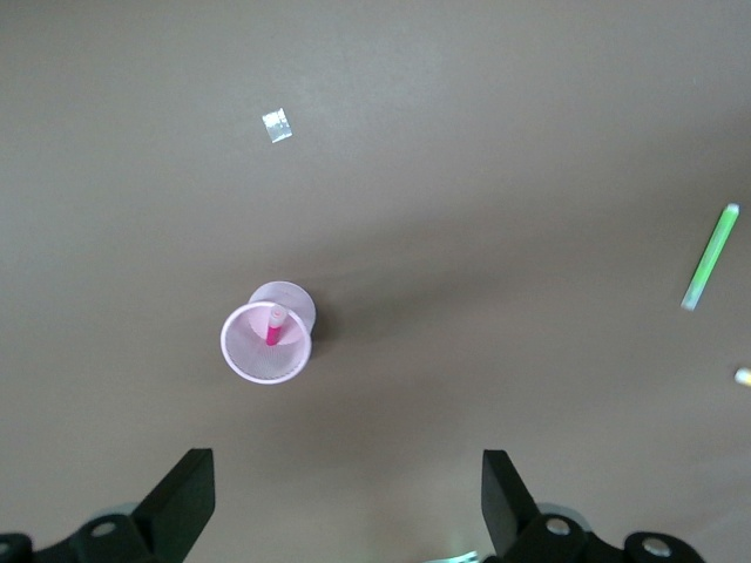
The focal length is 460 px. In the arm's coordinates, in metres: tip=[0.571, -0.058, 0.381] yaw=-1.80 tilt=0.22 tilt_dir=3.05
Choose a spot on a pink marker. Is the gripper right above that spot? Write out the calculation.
Pink marker: pixel (273, 327)
Spot straight below the gripper: (358, 240)
Offset right in the picture ≈ -0.093 m
Offset up in the picture ≈ -0.079 m
Picture right, in the arm's axes = (cos(yaw), sin(yaw)) = (cos(-1.80), sin(-1.80)) = (-0.227, -0.974)
Picture up, in the arm's axes = (-sin(yaw), cos(yaw)) = (0.974, -0.227)
Move = offset right * picture right + offset up * picture up = -0.093 * (-0.227, -0.974) + (-0.079) * (0.974, -0.227) = (-0.056, 0.109) m
Target = tip + move = (0.571, -0.058) + (-0.056, 0.109) = (0.515, 0.051) m
Distance to move = sqrt((-0.056)^2 + 0.109^2) = 0.123 m
Lined up (within 0.02 m)? 0.123 >= 0.02, so no
